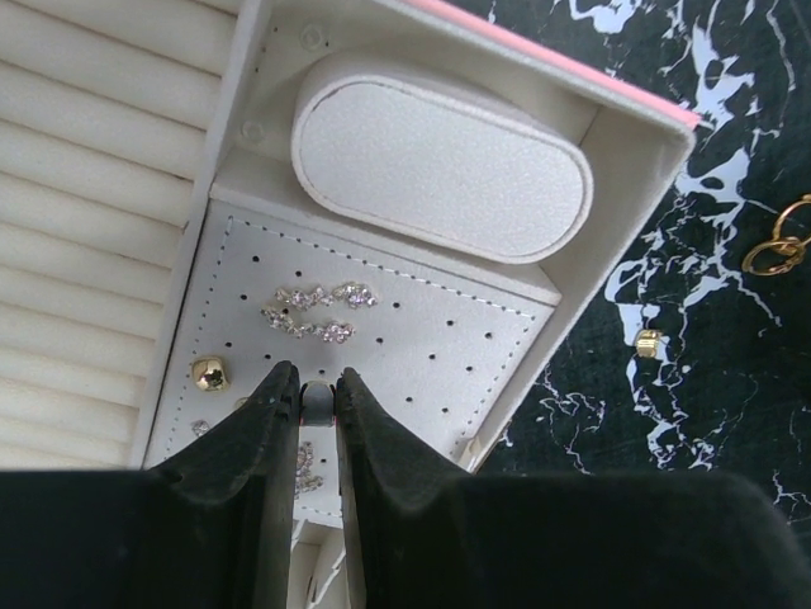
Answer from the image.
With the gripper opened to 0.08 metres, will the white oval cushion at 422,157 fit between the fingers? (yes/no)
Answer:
yes
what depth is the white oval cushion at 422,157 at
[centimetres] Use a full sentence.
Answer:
In this image, the depth of the white oval cushion at 422,157 is roughly 12.1 centimetres.
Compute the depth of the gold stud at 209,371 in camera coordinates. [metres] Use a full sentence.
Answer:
The camera is separated from the gold stud at 209,371 by 0.161 metres.
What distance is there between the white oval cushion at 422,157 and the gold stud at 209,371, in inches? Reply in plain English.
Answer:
Straight-line distance, the white oval cushion at 422,157 to the gold stud at 209,371: 3.4 inches.
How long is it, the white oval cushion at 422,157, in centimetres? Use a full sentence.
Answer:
The physical length of the white oval cushion at 422,157 comes to roughly 7.0 centimetres.
